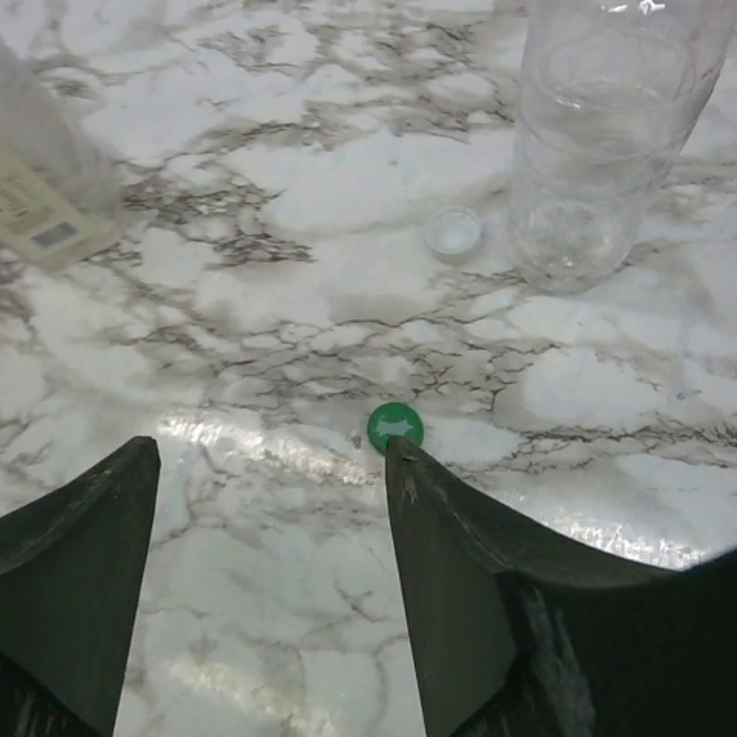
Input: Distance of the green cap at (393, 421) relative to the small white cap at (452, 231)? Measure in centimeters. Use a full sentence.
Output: In the real scene, the small white cap at (452, 231) and the green cap at (393, 421) are separated by 12.0 cm, point to point.
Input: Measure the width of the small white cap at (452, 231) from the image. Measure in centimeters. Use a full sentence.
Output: A grasp on the small white cap at (452, 231) requires a jaw opening of about 3.2 cm.
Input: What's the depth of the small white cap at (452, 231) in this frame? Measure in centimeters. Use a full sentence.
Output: From the viewpoint of this photo, the small white cap at (452, 231) is 35.4 cm away.
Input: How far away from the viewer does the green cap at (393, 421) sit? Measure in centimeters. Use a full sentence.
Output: Relative to the camera, the green cap at (393, 421) sits at a depth of 32.1 cm.
